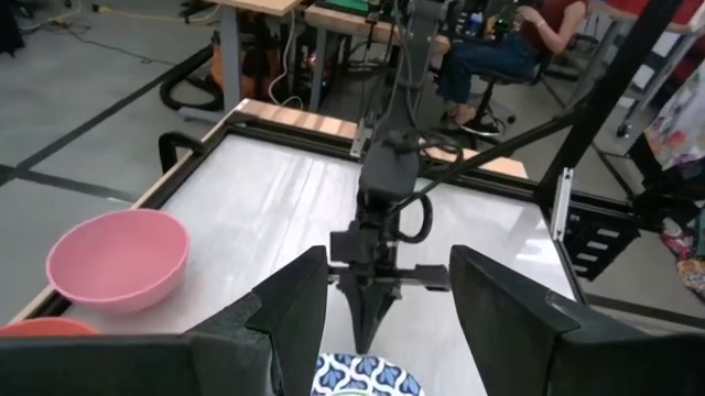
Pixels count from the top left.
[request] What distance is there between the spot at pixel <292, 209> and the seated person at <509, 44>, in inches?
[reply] 85.6 inches
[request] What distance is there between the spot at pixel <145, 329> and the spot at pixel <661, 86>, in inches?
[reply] 168.2 inches
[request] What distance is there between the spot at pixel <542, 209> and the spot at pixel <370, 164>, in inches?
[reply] 23.7 inches
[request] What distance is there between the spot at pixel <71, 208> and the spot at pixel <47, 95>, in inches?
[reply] 58.3 inches
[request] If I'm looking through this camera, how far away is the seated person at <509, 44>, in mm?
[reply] 2256 millimetres
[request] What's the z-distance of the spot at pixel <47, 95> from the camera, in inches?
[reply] 105.1 inches
